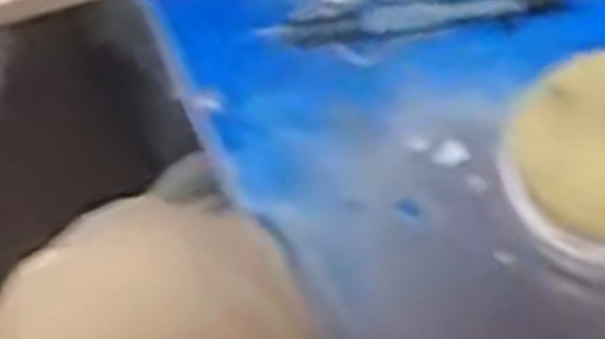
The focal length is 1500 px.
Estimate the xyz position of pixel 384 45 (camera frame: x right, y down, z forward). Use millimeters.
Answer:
(41, -61, 745)

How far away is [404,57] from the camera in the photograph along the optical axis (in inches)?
29.19

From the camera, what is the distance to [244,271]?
0.642 metres

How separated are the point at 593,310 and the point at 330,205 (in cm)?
13.3

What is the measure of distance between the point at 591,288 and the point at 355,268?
0.109m

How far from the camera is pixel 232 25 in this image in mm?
755

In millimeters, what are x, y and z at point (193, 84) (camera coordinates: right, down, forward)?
(-53, -42, 745)

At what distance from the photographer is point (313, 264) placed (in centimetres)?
69.5

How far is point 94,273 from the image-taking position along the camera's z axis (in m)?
0.645

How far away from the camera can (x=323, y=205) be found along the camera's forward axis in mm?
708

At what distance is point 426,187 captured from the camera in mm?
708

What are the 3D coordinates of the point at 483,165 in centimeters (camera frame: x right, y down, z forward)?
(8.6, -0.2, 71.4)

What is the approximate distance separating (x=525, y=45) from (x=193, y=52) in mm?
165

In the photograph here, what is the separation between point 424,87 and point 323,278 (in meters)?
0.111

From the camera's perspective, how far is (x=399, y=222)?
702mm

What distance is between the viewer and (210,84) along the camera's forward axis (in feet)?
2.446

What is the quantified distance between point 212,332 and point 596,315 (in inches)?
6.92

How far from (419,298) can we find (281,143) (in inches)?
4.16
